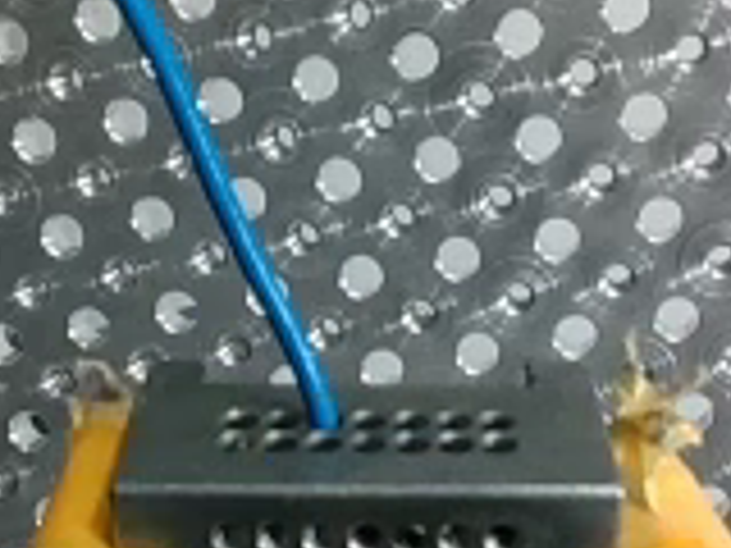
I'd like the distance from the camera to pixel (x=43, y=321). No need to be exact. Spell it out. twenty-nine centimetres
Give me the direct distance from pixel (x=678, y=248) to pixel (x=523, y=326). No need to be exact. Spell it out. three centimetres
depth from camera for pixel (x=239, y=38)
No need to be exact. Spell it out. twenty-seven centimetres
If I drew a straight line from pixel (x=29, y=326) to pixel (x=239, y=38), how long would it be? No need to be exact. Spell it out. eight centimetres
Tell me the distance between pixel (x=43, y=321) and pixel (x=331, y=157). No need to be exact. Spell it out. seven centimetres
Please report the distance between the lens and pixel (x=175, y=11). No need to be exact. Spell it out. twenty-seven centimetres
